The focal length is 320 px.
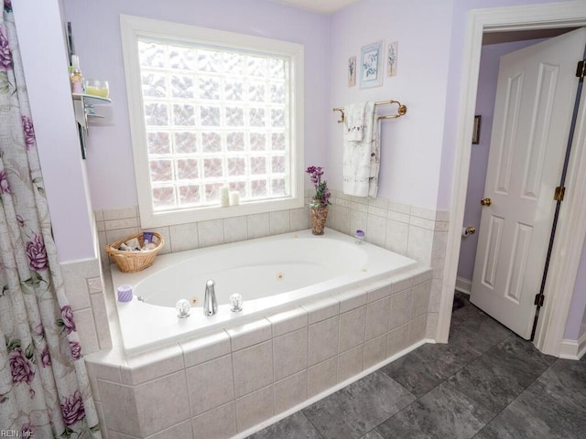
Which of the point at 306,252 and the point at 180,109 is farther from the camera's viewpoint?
the point at 306,252

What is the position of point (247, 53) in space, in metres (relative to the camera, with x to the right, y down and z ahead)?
(-0.34, -1.24, 2.37)

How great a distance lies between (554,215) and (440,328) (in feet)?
3.36

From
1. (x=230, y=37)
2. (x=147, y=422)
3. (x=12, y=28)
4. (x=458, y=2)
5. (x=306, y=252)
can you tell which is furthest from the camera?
(x=306, y=252)

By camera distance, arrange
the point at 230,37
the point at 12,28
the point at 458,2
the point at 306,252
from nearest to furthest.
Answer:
1. the point at 12,28
2. the point at 458,2
3. the point at 230,37
4. the point at 306,252

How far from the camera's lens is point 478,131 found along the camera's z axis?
2643 mm

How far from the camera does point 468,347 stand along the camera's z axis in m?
2.17

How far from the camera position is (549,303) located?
2043mm

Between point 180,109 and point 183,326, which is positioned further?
point 180,109

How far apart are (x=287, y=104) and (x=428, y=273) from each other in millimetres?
1706

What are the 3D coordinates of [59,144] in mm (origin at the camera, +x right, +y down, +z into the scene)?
(-859, -277, 1164)

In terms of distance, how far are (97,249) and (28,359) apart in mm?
495

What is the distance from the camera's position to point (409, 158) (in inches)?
84.0

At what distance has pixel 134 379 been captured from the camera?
4.03 ft

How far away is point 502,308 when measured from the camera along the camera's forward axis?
2.43m

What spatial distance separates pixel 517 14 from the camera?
1714mm

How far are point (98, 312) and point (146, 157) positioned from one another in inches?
44.6

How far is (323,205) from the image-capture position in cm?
269

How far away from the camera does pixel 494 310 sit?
2.50 m

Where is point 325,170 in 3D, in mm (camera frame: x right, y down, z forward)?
(298, -449, 2906)

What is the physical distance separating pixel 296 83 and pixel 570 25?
5.59ft

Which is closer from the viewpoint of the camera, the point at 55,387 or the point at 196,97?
the point at 55,387

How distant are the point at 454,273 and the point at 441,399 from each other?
2.52ft
